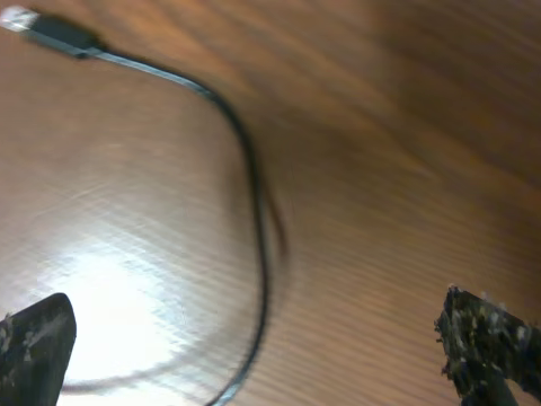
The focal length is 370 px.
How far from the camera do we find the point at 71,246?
182 mm

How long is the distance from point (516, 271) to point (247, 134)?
16.1cm

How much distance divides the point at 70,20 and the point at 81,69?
25 mm

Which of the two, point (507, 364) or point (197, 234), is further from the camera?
point (197, 234)

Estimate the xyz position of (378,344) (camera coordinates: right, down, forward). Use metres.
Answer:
(0.057, 0.075, 0.197)

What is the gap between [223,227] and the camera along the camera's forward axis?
0.616 feet

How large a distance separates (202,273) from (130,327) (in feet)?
0.154

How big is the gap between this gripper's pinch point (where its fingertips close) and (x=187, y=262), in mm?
99

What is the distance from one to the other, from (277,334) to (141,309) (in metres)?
0.072

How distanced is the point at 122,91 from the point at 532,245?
0.754ft

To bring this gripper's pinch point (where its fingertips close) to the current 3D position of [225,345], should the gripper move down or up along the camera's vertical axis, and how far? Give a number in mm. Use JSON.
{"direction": "down", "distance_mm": 40}

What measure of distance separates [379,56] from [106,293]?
0.187 m

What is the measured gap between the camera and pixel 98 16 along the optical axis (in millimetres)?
178

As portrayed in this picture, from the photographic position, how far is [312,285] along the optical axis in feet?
0.632

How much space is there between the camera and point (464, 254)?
199 mm

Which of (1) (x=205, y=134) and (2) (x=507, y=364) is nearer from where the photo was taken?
(2) (x=507, y=364)

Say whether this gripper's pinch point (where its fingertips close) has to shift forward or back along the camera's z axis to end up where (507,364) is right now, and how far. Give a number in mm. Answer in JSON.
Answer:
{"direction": "back", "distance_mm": 22}

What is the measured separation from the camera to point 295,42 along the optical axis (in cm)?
18.7

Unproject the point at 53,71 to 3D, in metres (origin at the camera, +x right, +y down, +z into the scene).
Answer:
(-0.110, -0.066, 0.178)

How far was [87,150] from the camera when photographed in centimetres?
18.1

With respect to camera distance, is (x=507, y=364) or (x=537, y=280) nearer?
(x=507, y=364)

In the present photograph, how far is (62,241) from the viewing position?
18.1cm

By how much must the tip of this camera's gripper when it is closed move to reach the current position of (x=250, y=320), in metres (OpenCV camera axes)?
(-0.005, 0.027, 0.096)

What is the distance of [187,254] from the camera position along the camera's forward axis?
187mm

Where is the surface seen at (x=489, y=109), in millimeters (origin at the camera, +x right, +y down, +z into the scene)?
(115, -49, 197)
